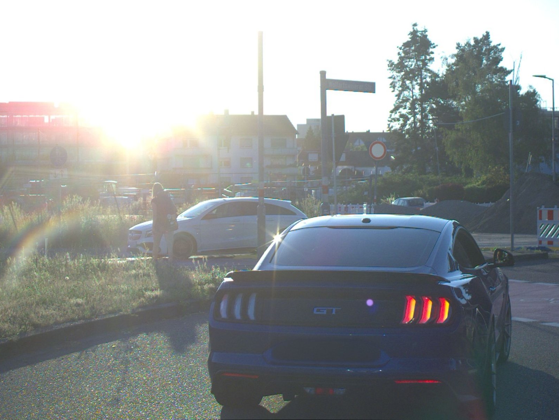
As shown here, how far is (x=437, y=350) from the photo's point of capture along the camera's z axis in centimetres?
709

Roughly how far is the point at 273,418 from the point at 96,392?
2922 millimetres

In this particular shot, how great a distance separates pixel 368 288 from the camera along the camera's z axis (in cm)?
740

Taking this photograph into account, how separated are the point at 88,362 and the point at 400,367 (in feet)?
17.1

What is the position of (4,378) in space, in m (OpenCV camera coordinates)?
(-2.40, 1.46, 10.45)

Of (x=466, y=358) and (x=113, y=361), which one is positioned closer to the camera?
(x=466, y=358)

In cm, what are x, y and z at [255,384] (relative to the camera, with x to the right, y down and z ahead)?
(-14, 104, 717)

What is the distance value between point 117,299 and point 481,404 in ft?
31.4

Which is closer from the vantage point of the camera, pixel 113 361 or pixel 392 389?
pixel 392 389

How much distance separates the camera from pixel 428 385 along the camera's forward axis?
23.0ft

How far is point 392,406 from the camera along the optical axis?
6.96 m

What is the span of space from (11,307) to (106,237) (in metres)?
19.6

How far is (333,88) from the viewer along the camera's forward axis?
2109 cm

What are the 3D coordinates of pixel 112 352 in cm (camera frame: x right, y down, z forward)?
(-168, 143, 1211)

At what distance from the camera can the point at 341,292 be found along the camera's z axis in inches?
291

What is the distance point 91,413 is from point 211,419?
1.65 meters

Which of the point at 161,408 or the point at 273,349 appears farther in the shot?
the point at 161,408

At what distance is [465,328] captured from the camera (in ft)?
23.7

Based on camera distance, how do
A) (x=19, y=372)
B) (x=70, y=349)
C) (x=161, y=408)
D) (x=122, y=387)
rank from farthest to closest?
(x=70, y=349), (x=19, y=372), (x=122, y=387), (x=161, y=408)

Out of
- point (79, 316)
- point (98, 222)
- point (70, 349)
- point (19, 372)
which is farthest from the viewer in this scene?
point (98, 222)

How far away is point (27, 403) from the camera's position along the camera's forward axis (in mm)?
9265

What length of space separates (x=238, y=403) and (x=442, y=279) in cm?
155

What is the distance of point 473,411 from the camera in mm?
7173
